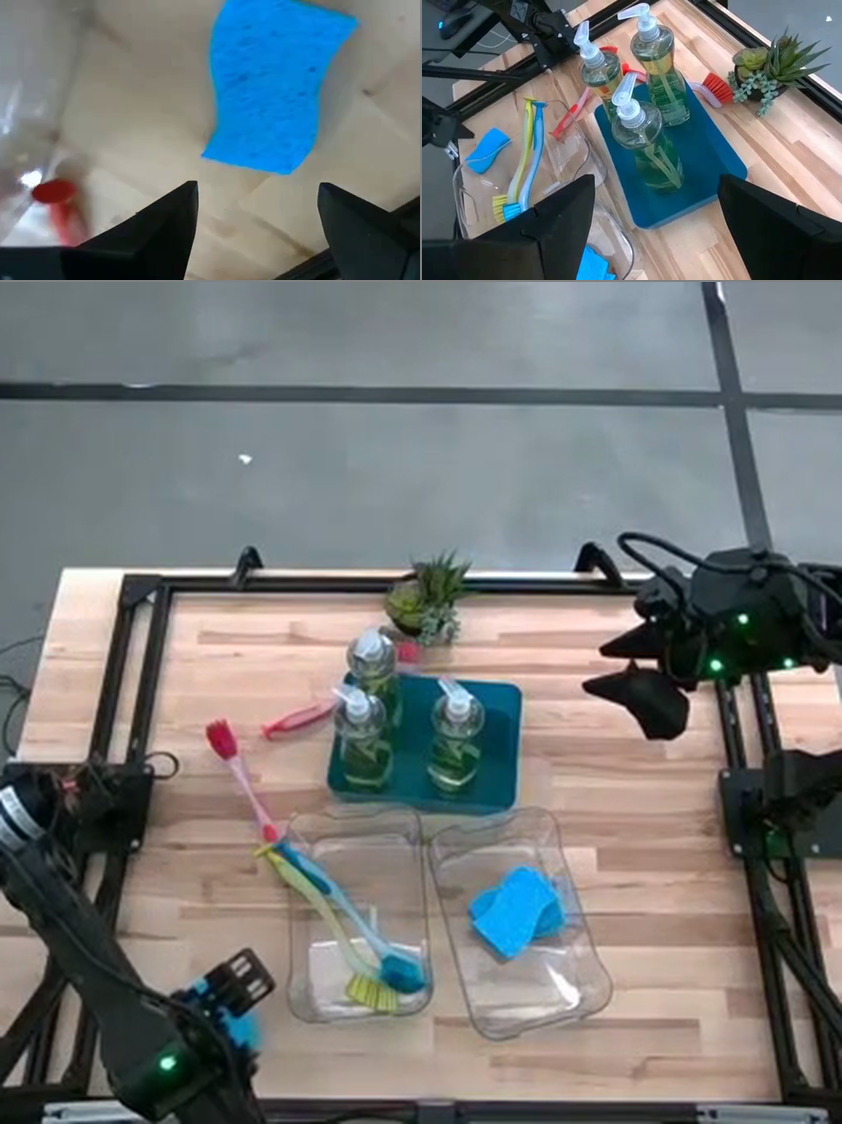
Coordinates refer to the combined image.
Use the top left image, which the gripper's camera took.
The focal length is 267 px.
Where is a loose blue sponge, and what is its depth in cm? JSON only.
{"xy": [274, 86], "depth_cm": 15.6}
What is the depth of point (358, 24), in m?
0.149
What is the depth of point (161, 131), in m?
0.194
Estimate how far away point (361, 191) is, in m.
0.218
